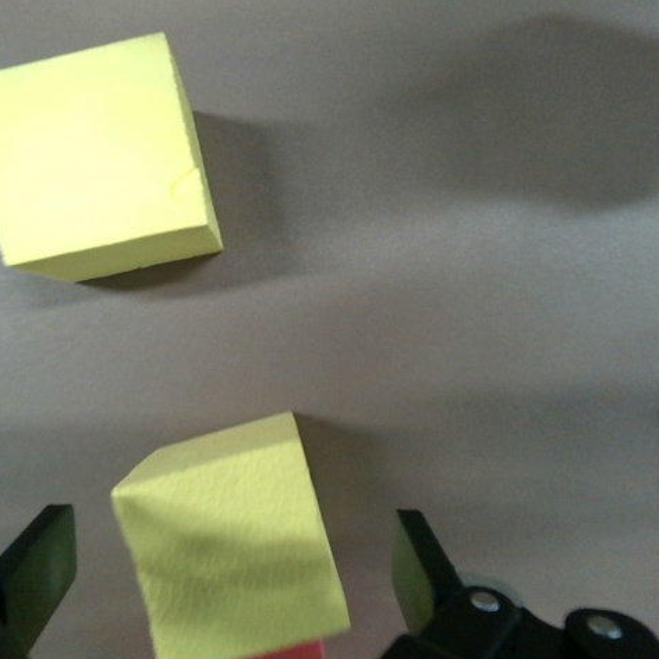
Q: How far left or right should I steer the arm to line up with the yellow block at [219, 514], in millimeters?
A: Left: 4 mm
Q: Per the end effector's camera, does it need to go up or down to point at the yellow foam cube at [87, 134]?
A: Up
Q: Give the vertical distance between the gripper's pointing direction and the yellow block at [219, 514] in the hand-mounted camera view. (in millimeters)
A: Up: 9 mm
Q: From the tips of the fingers, how far forward along the approach axis is the yellow foam cube at [87, 134], in millimeters?
A: 8 mm
Q: Should the TCP slide left or right to align with the yellow foam cube at [87, 134]?
A: Left
Q: Please report the distance between the lens and the yellow block at [219, 514]. (in millimeters)
A: 159 mm
